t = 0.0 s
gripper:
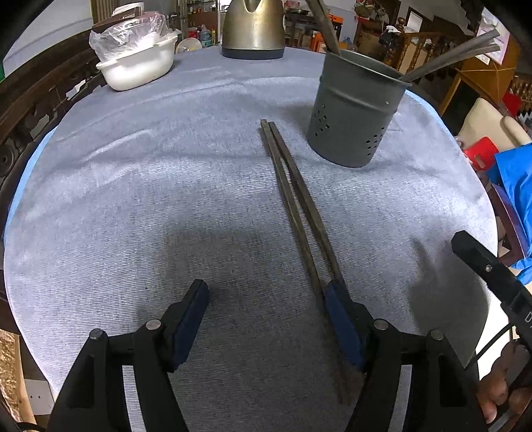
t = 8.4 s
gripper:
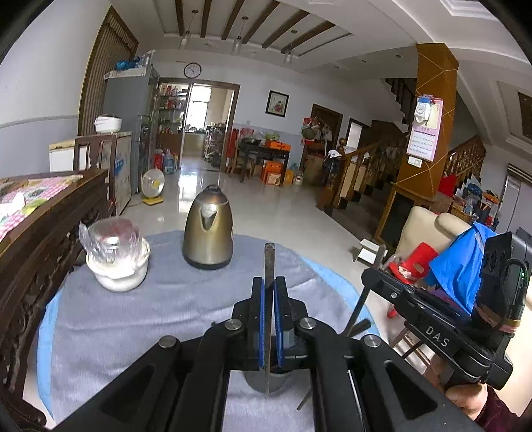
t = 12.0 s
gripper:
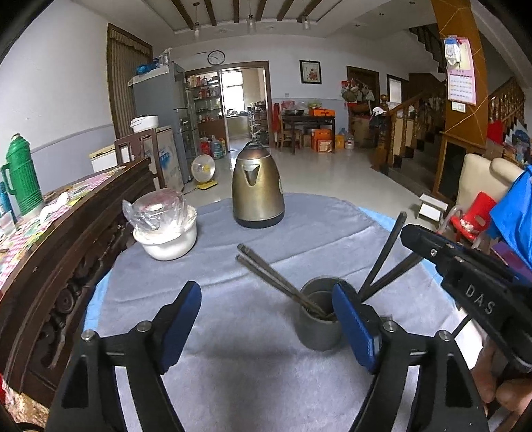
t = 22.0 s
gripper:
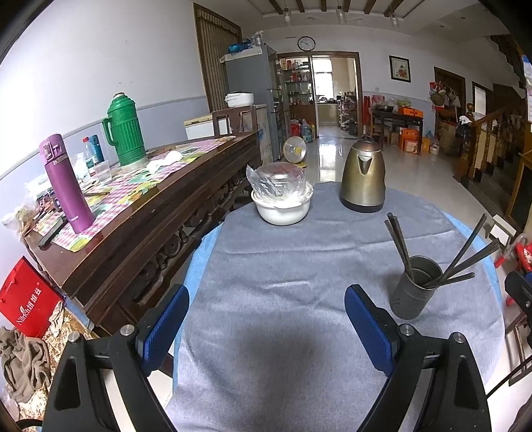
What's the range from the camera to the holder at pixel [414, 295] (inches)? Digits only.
10.3
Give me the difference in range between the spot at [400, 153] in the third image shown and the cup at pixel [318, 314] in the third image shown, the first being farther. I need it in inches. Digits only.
92.9
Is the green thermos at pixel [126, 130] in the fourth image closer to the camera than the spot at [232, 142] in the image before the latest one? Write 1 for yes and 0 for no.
1
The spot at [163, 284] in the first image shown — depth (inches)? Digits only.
4.7
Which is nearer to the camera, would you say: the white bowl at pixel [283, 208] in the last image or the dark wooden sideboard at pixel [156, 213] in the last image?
dark wooden sideboard
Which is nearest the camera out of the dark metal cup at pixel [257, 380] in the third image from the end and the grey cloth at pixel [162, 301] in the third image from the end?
dark metal cup
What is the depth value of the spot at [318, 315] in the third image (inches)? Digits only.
9.8
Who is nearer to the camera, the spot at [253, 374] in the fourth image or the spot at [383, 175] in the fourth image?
spot at [253, 374] in the fourth image
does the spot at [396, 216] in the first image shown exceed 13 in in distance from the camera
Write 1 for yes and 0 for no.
0
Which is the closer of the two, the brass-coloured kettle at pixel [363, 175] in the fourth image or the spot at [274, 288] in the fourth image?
spot at [274, 288] in the fourth image
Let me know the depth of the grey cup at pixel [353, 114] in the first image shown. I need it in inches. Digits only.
5.6
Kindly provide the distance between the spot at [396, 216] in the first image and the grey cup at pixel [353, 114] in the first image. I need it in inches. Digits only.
3.7
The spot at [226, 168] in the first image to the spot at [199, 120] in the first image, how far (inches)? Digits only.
3.6
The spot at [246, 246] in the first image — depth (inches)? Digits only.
5.4
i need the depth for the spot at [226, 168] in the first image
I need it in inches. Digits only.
6.9
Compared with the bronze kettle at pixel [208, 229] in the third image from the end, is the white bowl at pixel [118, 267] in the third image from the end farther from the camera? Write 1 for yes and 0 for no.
0
